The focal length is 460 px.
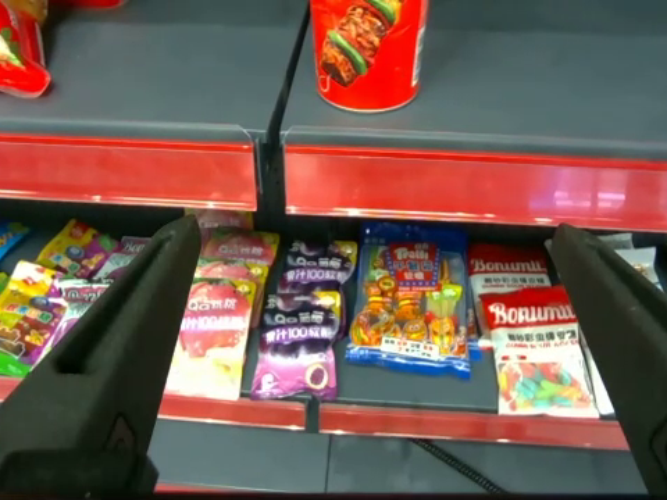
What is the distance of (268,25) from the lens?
35.4cm

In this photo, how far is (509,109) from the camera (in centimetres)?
27.0

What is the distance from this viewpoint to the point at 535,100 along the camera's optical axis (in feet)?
0.909

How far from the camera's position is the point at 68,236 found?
755 mm

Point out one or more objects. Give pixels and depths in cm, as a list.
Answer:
- snack bags (403, 300): 61.9 cm

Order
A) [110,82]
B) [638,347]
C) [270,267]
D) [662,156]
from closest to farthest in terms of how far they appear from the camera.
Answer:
[638,347] < [662,156] < [110,82] < [270,267]

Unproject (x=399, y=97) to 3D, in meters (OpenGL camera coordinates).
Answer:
(0.039, 0.089, -0.269)

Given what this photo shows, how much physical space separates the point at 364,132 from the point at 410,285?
1.326 ft

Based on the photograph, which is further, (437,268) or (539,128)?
(437,268)

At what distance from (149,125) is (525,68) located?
0.799 ft

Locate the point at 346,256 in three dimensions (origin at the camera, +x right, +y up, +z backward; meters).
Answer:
(0.021, -0.011, -0.682)

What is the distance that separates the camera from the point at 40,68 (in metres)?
0.300

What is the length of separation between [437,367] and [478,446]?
1.454 ft

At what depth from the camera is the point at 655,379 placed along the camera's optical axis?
83 millimetres

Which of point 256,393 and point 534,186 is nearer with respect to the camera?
point 534,186

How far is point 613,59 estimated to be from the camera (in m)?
0.310

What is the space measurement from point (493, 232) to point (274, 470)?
61.2 centimetres

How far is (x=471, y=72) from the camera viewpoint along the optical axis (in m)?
0.299
